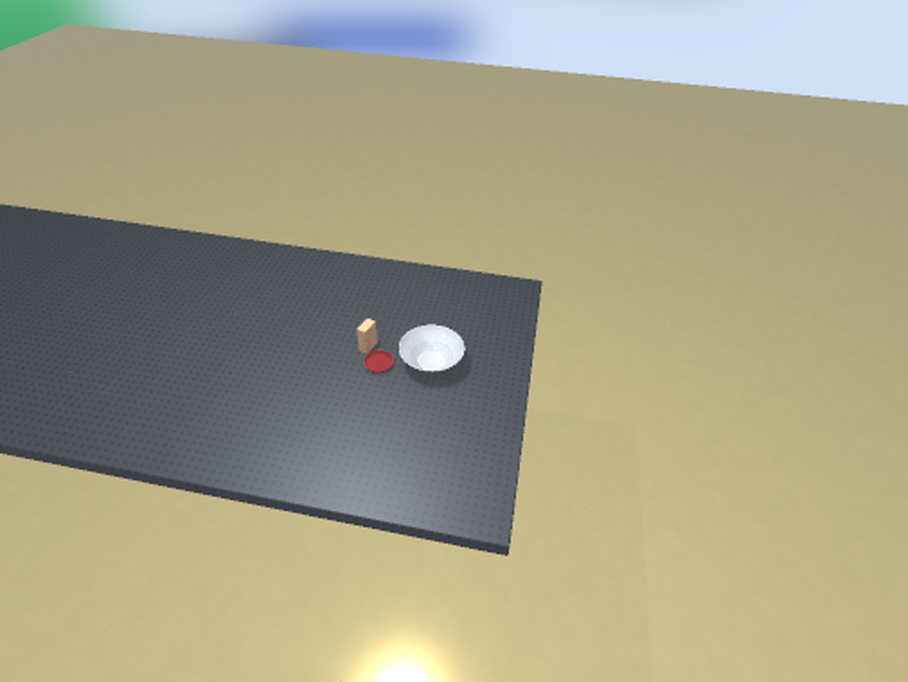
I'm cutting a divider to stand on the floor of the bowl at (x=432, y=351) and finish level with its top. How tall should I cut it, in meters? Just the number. 0.037
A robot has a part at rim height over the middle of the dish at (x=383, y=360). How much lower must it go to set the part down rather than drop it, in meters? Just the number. 0.009
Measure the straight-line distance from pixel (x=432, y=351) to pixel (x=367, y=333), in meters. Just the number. 0.136
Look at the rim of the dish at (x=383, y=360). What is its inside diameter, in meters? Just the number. 0.056
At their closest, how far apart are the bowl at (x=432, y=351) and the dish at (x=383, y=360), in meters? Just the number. 0.028
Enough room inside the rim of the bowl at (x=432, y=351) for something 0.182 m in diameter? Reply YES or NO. NO
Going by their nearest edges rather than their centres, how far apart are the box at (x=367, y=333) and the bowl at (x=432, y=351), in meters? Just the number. 0.059
